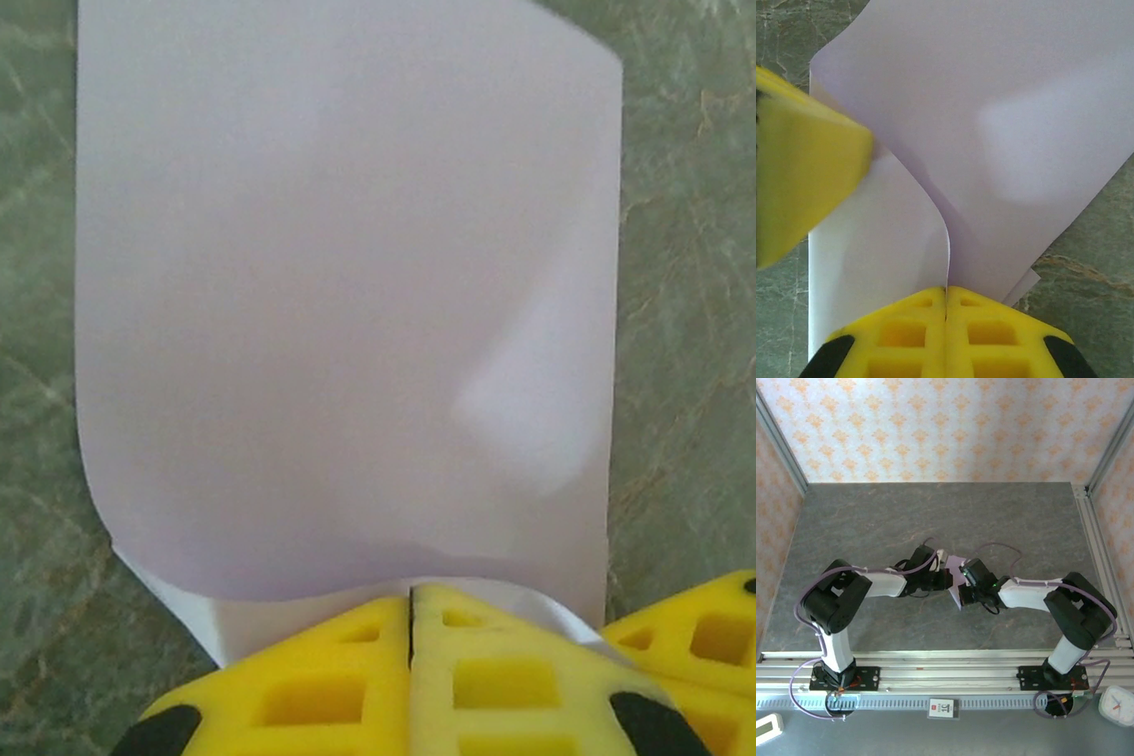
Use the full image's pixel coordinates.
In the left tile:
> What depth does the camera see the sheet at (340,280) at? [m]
0.104 m
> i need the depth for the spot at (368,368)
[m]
0.106 m
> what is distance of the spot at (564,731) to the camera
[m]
0.057 m
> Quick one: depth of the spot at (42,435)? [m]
0.080 m
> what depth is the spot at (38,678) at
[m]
0.079 m
